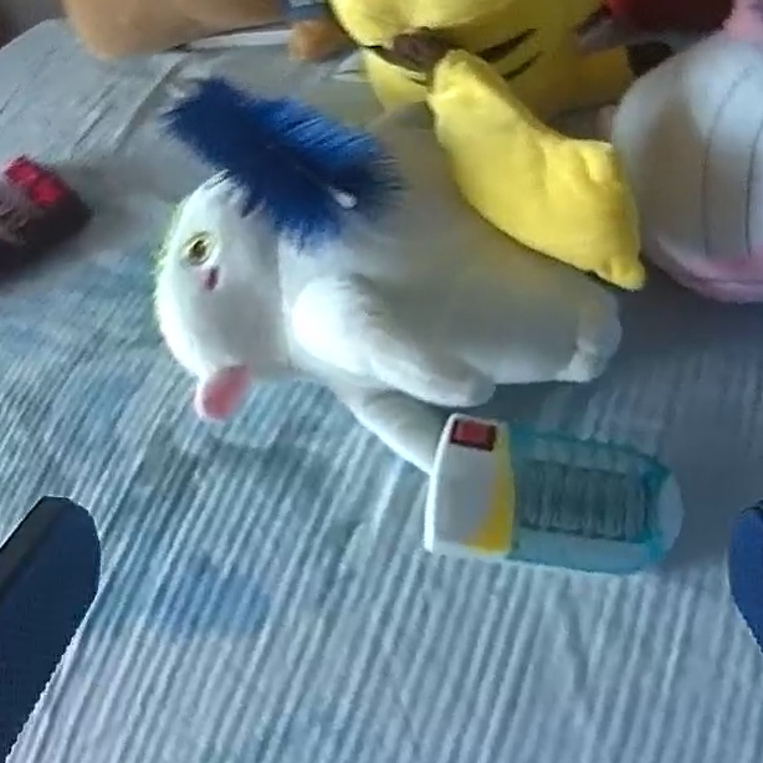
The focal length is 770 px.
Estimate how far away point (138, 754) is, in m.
0.310
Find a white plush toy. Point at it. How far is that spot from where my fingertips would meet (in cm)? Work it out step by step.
Where the fingertips would meet: at (421, 487), depth ≈ 12.9 cm
White plush toy: at (338, 259), depth ≈ 35.6 cm
Forward = object depth − fingertip depth = 35.6 − 12.9 = 22.7 cm
Right of the fingertips ≈ -3.7 cm
Down from the fingertips ≈ -4.4 cm
Straight-line distance = √(forward² + right² + down²) = √(22.7² + (-3.7)² + (-4.4)²) = 23.4 cm
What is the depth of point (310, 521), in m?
0.380
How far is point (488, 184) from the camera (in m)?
0.348
